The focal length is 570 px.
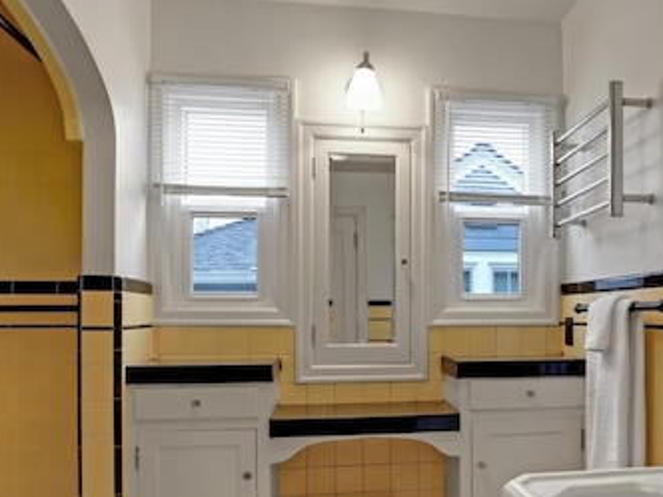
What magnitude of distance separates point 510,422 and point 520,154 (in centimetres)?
118

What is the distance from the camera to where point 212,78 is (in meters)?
2.51

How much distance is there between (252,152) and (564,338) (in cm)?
154

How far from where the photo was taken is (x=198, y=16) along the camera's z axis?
256cm

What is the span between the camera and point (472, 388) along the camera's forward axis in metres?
1.99

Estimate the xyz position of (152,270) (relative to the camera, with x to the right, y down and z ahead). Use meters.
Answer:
(-0.69, 0.10, 2.46)

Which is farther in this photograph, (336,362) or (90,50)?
(336,362)

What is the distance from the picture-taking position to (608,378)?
5.59ft

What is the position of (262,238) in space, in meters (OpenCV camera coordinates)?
(-0.26, -0.03, 2.47)

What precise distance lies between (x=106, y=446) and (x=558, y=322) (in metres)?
1.81

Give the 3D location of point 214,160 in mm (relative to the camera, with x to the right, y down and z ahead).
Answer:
(-450, -344, 2505)

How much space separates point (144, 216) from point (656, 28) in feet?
6.46

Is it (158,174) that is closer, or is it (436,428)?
(436,428)

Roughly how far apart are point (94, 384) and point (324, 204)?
108 cm

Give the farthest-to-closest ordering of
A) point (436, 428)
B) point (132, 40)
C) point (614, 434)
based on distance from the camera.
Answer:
point (132, 40) > point (436, 428) > point (614, 434)

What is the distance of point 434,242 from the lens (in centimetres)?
243

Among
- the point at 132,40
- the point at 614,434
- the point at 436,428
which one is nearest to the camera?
the point at 614,434

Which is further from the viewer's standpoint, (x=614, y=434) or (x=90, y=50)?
(x=90, y=50)

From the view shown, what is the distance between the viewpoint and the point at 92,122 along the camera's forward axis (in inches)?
84.5

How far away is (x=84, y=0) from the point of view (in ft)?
6.56

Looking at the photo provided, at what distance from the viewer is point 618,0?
2015 millimetres

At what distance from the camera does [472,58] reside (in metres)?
2.52

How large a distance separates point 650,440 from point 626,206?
80 cm
